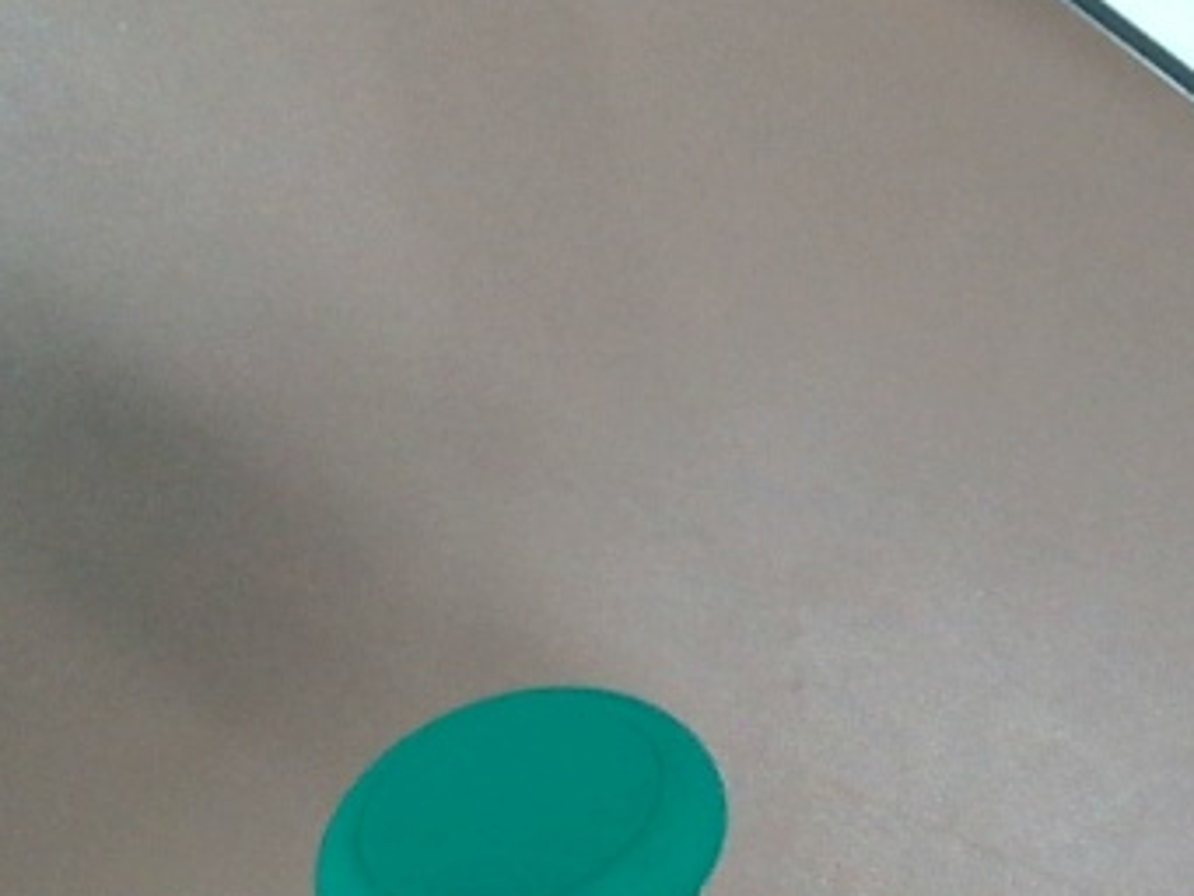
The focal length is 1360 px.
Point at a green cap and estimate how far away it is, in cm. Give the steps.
Pixel: (533, 834)
Edges: (320, 848), (719, 848)
Size in the image = 719 - 320 = 399 px
Real size ≈ 3.7 cm
Depth = focal length * real size / size in the image = 1360 * 3.7 / 399 = 12.6 cm
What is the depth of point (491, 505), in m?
0.383
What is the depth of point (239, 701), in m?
0.375
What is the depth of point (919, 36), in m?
0.399
